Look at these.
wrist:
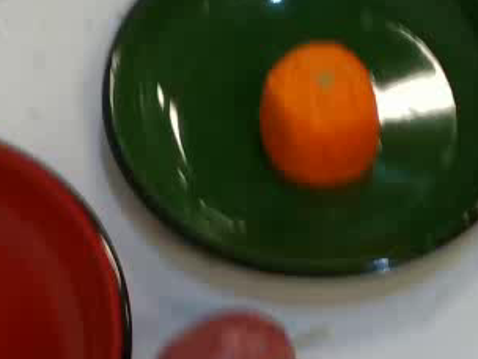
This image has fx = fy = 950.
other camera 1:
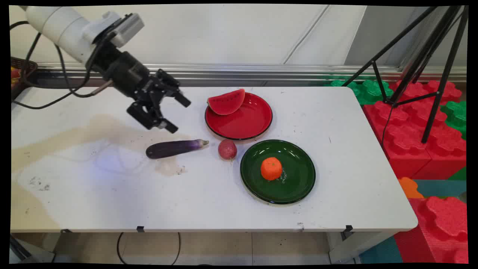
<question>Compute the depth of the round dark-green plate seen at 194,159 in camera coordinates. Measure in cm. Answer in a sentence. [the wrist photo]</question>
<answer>The distance from the camera to the round dark-green plate seen at 194,159 comes out to 50.6 centimeters.</answer>
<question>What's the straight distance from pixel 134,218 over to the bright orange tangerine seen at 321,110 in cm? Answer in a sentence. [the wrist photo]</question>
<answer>The distance of pixel 134,218 from the bright orange tangerine seen at 321,110 is about 11.2 centimeters.</answer>
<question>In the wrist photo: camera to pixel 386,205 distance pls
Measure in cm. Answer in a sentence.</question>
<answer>Pixel 386,205 lies at roughly 48.5 centimeters from the camera.</answer>
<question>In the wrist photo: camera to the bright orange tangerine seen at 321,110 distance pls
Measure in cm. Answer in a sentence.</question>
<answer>The z-distance from the camera to the bright orange tangerine seen at 321,110 is 46.4 centimeters.</answer>
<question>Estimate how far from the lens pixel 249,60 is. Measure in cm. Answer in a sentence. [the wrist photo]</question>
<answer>Seen from the camera, pixel 249,60 lies at a depth of 54.0 centimeters.</answer>
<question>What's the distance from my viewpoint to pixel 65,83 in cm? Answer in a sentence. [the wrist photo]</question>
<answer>Pixel 65,83 appears at a camera distance of 54.3 centimeters.</answer>
